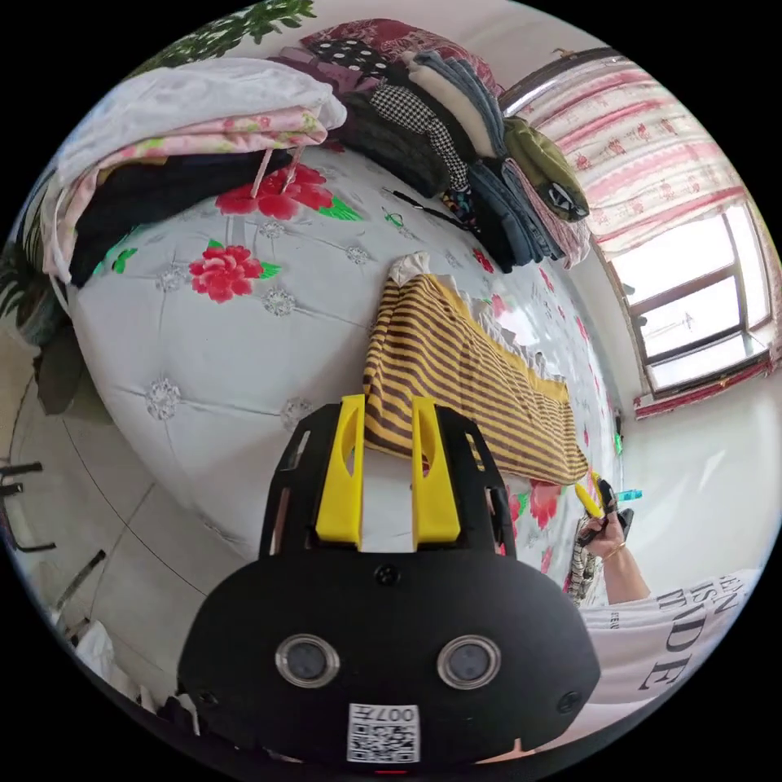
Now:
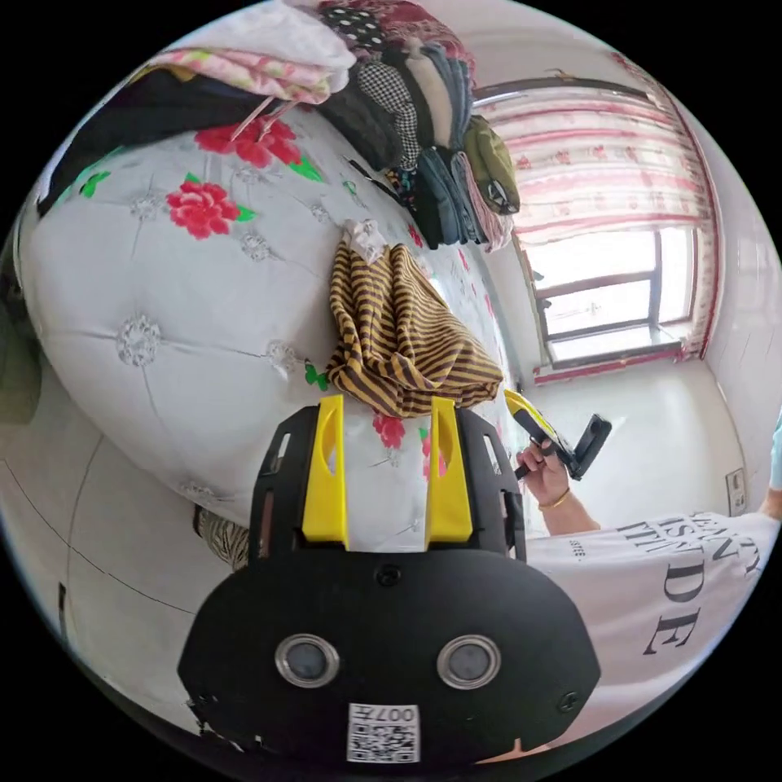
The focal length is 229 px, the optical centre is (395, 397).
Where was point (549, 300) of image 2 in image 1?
[644, 317]
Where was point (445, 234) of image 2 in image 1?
[516, 253]
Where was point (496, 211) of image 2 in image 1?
[565, 218]
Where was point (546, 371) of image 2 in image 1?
[647, 401]
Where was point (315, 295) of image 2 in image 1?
[348, 343]
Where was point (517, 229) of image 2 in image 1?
[598, 237]
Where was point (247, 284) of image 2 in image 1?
[268, 342]
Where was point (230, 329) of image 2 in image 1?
[247, 388]
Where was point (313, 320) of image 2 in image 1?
[342, 372]
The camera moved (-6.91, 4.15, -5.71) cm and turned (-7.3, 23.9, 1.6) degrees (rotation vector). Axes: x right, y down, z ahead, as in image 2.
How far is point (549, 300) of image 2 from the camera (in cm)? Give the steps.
Same point in image 1: (644, 317)
Lens distortion: too large to triangulate
Depth by eye ≈ 239.5 cm
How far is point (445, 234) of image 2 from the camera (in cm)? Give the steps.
Same point in image 1: (516, 253)
Lens distortion: too large to triangulate
Depth by eye ≈ 74.7 cm
